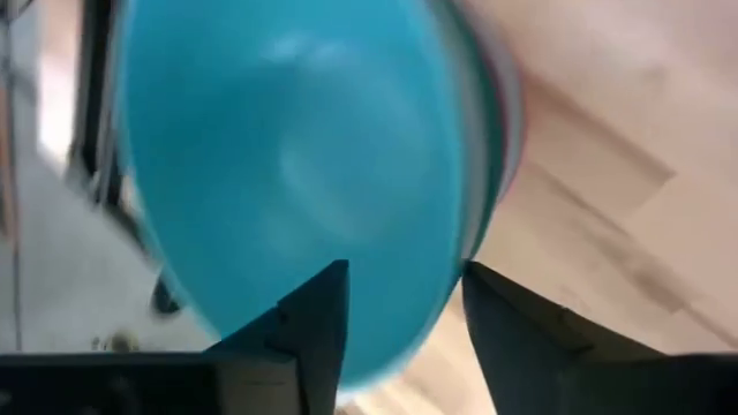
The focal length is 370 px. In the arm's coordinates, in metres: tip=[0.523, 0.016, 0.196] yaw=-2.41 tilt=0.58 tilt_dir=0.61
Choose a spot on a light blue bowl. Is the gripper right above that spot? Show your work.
Light blue bowl: pixel (293, 115)
Going straight down, the gripper lands at: (528, 178)
Gap right in the image ≈ -0.087 m
Gap up in the image ≈ 0.043 m
Image right, in the arm's axes = (cos(yaw), sin(yaw)) = (cos(-2.41), sin(-2.41)) = (-0.744, -0.668)
Image up, in the arm's axes = (-sin(yaw), cos(yaw)) = (0.668, -0.744)
Move = gap right · image right + gap up · image up = -0.087 · (-0.744, -0.668) + 0.043 · (0.668, -0.744) = (0.093, 0.026) m
New position = tip + move = (0.523, 0.016) + (0.093, 0.026) = (0.616, 0.042) m
Distance to move = √(0.093² + 0.026²) = 0.097 m
Lined up (within 0.02 m)? 0.097 ≥ 0.02, so no
